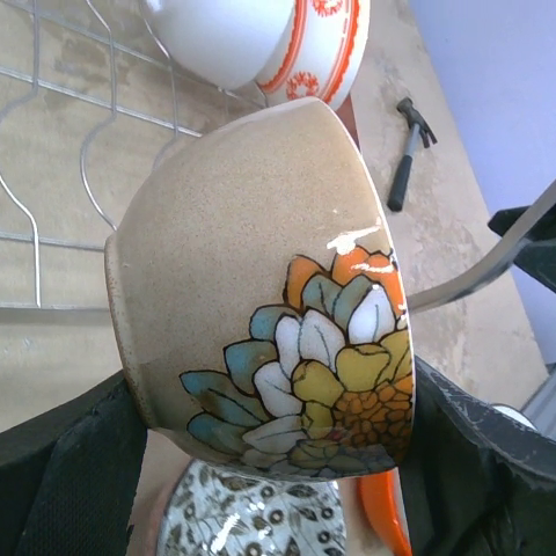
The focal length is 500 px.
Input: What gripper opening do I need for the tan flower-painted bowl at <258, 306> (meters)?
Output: ~0.062 m
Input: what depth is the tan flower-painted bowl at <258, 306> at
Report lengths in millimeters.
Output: ~101 mm
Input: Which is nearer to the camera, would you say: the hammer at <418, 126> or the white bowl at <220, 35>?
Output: The white bowl
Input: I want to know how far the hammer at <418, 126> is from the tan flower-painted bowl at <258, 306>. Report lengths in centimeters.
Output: ~55.3 cm
